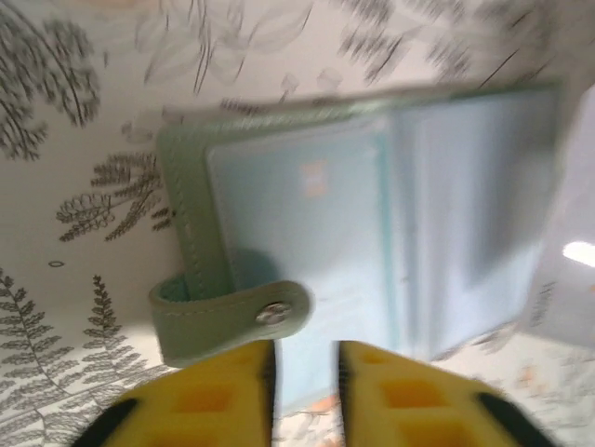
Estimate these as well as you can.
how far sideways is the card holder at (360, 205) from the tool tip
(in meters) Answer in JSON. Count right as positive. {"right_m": 0.018}
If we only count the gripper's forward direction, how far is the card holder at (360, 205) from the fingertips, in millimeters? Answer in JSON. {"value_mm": 41}
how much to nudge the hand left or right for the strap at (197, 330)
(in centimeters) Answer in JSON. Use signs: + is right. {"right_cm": -2.9}
